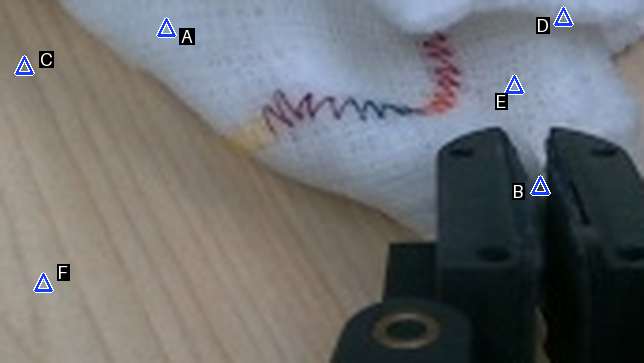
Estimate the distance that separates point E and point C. 8.1 cm
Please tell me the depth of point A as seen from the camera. 9.9 cm
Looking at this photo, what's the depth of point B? 9.4 cm
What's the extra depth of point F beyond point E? 2.5 cm
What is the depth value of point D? 10.0 cm
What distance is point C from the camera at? 13.8 cm
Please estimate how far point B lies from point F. 7.2 cm
